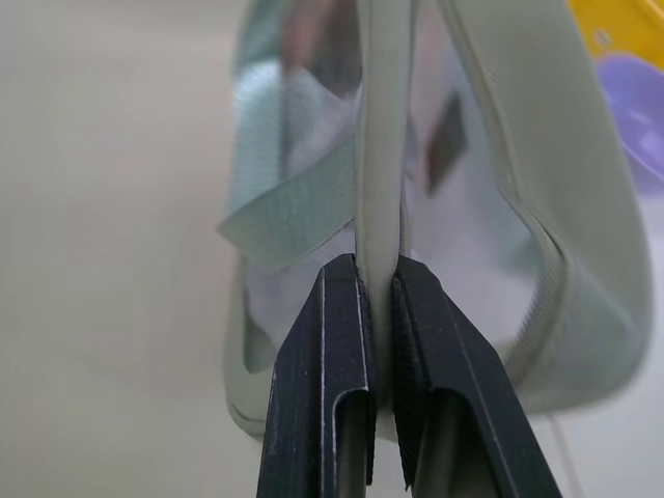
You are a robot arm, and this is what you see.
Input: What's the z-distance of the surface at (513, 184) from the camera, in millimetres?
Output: 107 mm
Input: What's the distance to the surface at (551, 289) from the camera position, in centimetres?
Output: 9 cm
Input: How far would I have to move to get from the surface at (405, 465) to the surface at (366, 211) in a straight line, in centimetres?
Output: 5 cm
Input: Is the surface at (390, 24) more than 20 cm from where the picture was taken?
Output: Nope
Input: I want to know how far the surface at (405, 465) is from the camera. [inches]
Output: 3 in
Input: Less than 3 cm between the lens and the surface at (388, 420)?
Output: Nope
